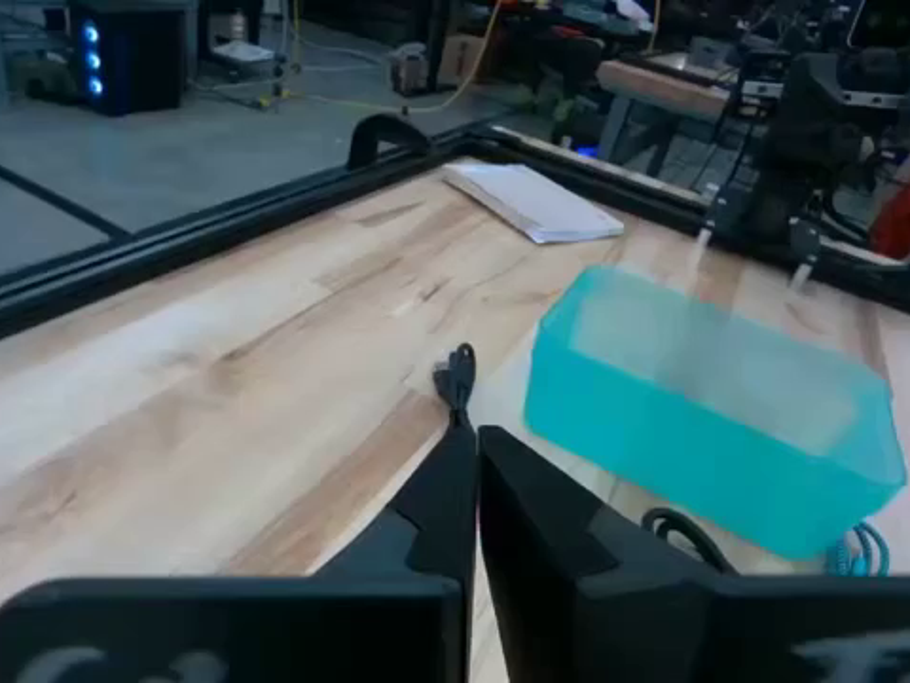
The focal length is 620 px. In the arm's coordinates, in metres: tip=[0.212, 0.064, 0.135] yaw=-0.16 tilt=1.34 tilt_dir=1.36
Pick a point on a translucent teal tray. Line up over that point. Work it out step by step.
Translucent teal tray: at (766, 452)
Where the gripper would land: below the image
Offset right in the image ≈ 0.178 m
Offset up in the image ≈ 0.135 m
Image right, in the arm's axes = (cos(yaw), sin(yaw)) = (cos(-0.16), sin(-0.16)) = (0.987, -0.159)
Image up, in the arm's axes = (-sin(yaw), cos(yaw)) = (0.159, 0.987)
Move = offset right × image right + offset up × image up = 0.178 × (0.987, -0.159) + 0.135 × (0.159, 0.987) = (0.197, 0.105) m
Goal = tip + move = (0.212, 0.064) + (0.197, 0.105) = (0.409, 0.169) m
Distance to move = √(0.197² + 0.105²) = 0.223 m
Lined up before moving (within 0.02 m)? 0.223 ≥ 0.02, so no
